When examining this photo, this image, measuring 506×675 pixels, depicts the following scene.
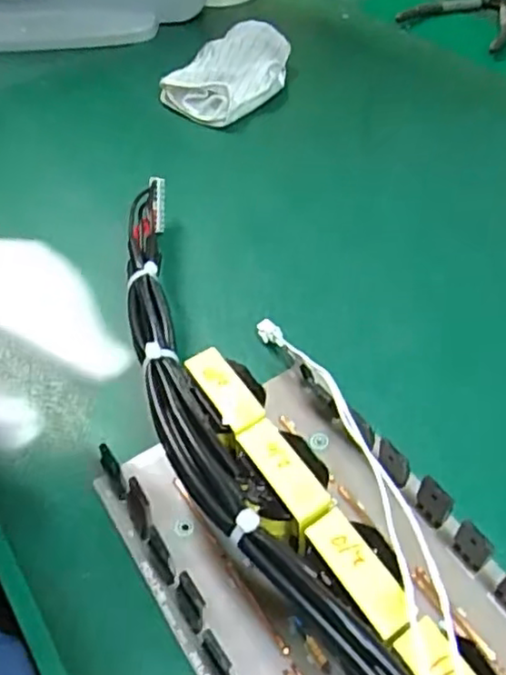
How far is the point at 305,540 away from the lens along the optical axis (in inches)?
9.56

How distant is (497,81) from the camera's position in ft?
1.809

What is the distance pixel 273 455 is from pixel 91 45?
502 mm

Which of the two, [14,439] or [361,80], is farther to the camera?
[361,80]

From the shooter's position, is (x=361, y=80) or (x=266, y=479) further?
(x=361, y=80)

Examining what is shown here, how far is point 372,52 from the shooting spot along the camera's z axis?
58.0 centimetres

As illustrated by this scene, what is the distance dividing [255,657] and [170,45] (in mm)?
542

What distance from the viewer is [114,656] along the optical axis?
0.268m

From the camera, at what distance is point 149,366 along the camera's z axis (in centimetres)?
28.7

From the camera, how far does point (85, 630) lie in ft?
0.902

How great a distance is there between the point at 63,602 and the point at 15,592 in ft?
0.076

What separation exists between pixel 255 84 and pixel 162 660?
419mm

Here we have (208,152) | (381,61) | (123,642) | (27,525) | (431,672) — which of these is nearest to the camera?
(431,672)

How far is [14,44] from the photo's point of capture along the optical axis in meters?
0.601

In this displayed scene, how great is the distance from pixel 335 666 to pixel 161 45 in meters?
0.552

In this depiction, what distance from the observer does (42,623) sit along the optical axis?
27.8cm

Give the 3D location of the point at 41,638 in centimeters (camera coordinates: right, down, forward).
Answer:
(-8.8, 12.4, 27.4)

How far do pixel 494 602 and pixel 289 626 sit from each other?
0.086m

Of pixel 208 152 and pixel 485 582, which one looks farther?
pixel 208 152

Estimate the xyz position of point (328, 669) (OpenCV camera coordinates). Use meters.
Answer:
(0.029, 0.129, 0.261)

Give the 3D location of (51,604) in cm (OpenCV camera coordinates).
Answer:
(-8.7, 11.4, 28.3)

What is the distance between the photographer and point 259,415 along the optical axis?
275 mm

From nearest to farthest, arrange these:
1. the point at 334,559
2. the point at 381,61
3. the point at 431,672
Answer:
the point at 431,672, the point at 334,559, the point at 381,61
